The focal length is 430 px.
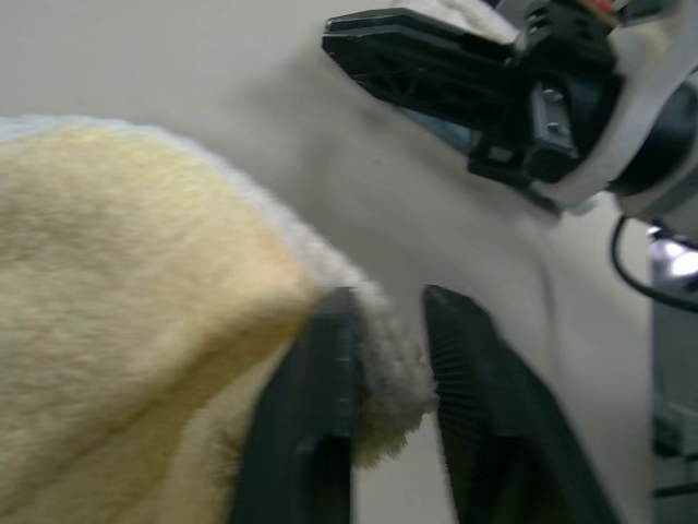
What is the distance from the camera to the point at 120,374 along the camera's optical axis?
7.7cm

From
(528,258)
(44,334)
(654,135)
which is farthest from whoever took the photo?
(528,258)

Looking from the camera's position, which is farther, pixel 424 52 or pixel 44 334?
pixel 424 52

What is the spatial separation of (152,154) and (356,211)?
12.4 centimetres

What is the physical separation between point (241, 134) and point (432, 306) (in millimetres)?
148

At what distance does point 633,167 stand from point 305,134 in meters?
0.148

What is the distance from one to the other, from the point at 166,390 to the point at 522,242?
236 mm

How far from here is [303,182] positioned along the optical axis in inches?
7.98

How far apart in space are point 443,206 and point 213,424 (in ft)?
0.641

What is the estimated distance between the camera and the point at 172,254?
86 mm

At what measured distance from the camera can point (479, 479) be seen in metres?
0.063

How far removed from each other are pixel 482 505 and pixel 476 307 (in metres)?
0.034

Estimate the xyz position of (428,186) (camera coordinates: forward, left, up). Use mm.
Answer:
(251, -46, 45)

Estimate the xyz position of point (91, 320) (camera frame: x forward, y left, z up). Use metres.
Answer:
(0.078, 0.047, -0.010)

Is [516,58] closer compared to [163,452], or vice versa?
[163,452]

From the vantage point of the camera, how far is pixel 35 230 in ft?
0.261

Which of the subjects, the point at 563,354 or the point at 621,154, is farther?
the point at 563,354

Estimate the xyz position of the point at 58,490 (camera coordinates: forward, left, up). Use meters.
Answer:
(0.077, 0.053, -0.041)

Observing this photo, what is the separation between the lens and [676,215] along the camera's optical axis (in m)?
0.168

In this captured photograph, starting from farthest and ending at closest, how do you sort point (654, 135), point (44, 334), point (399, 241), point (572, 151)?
point (399, 241) > point (654, 135) > point (572, 151) > point (44, 334)

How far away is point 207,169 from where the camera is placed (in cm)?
9.8

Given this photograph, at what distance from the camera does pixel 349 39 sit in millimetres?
152

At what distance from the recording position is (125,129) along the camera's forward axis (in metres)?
0.093
